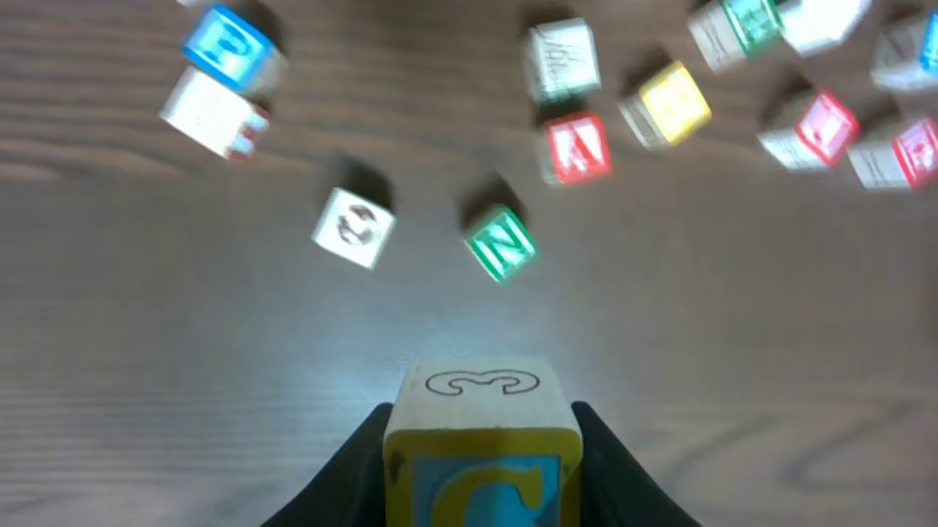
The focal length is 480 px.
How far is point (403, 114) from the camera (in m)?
0.267
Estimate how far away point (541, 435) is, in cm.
7.1
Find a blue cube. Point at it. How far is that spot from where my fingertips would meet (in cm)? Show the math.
Where the fingertips would meet: pixel (467, 432), depth ≈ 9.5 cm
Blue cube: pixel (226, 49), depth ≈ 22.4 cm
Ahead = object depth - fingertip depth = 22.4 - 9.5 = 12.9 cm
Right of the fingertips ≈ -11.6 cm
Down from the fingertips ≈ -13.6 cm
Total distance = √(ahead² + right² + down²) = √(12.9² + (-11.6)² + (-13.6)²) = 22.0 cm
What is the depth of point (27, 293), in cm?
25.6
